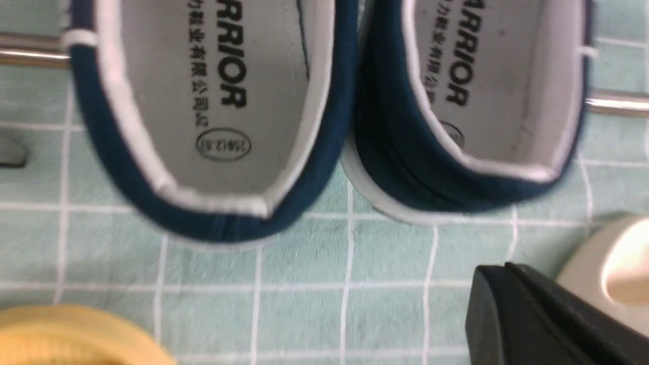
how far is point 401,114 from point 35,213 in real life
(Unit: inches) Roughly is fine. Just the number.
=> 8
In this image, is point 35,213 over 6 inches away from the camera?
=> yes
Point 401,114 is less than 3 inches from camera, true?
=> no
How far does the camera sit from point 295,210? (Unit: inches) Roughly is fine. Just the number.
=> 4
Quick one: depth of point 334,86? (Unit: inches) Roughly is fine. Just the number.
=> 4
